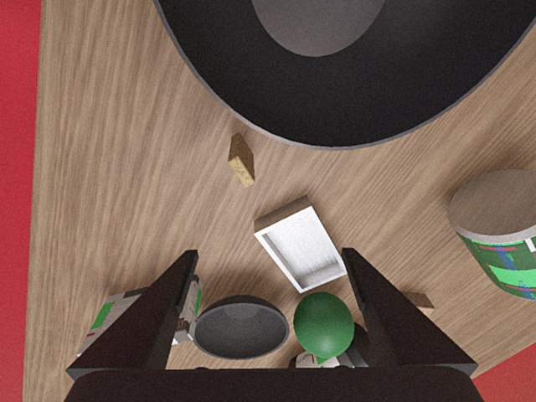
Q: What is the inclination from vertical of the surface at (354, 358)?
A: Approximately 36°
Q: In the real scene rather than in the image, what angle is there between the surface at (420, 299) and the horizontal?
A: Approximately 90°
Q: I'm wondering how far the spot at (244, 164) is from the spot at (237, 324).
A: Approximately 24.1 centimeters
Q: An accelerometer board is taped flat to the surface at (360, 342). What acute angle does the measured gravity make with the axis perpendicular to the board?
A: Approximately 90°
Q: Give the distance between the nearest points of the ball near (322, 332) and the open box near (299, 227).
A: Approximately 1.4 centimeters
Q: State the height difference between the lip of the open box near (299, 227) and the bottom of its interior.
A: Approximately 1.7 centimeters
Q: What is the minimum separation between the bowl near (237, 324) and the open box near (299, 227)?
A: Approximately 2.9 centimeters
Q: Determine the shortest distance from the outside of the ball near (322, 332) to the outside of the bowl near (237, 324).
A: Approximately 0.5 centimeters
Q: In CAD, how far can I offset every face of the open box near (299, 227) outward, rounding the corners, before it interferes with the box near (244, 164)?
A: Approximately 5.8 centimeters
